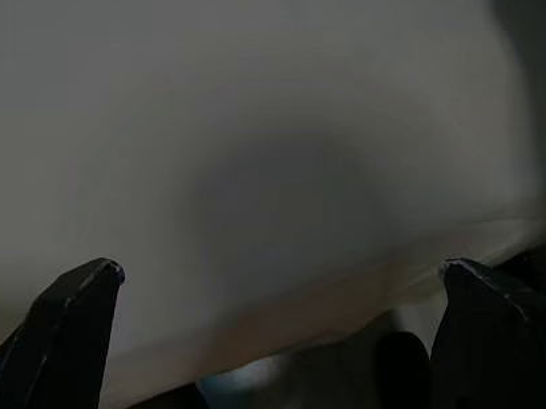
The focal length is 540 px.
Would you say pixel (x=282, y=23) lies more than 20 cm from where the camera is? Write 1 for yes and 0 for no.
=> 1
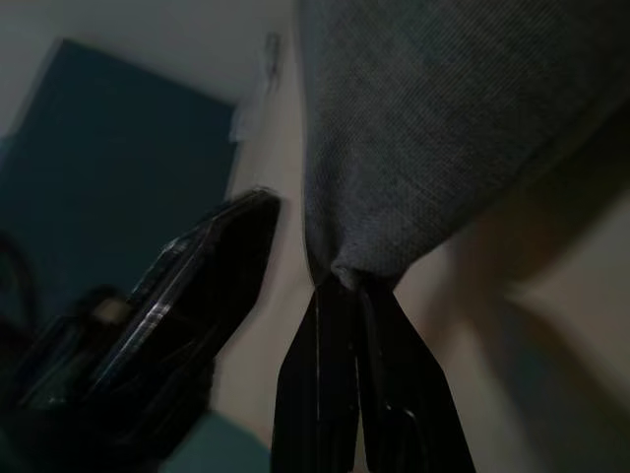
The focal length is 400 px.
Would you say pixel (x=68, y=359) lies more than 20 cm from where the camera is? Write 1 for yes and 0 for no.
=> 0
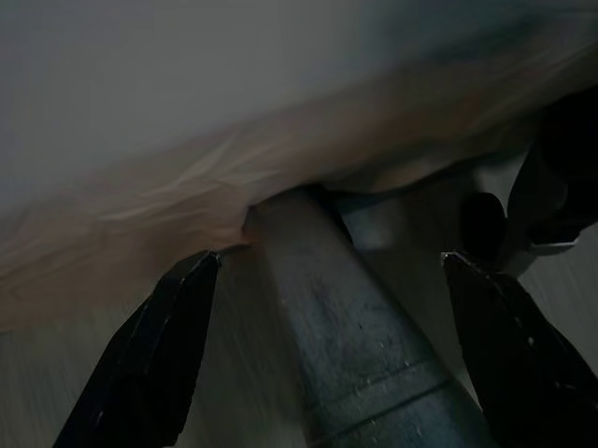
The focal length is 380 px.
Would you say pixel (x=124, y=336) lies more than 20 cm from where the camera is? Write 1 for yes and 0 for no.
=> 0
